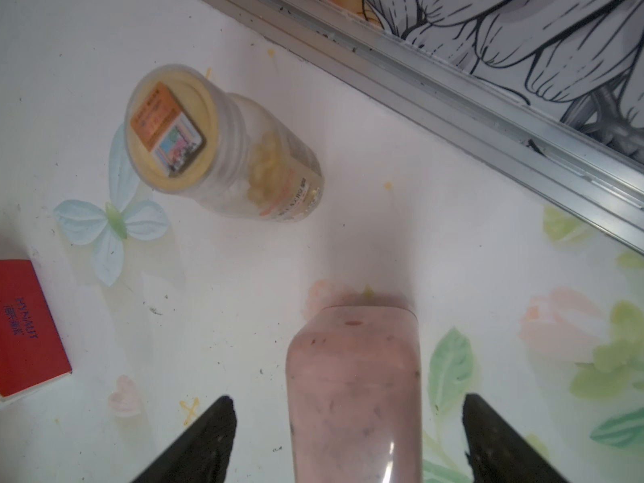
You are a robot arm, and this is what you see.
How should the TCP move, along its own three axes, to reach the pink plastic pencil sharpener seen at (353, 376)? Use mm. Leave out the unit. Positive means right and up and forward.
1, 5, 7

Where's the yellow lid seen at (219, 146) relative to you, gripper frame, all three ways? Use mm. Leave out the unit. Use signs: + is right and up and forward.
-44, 77, 33

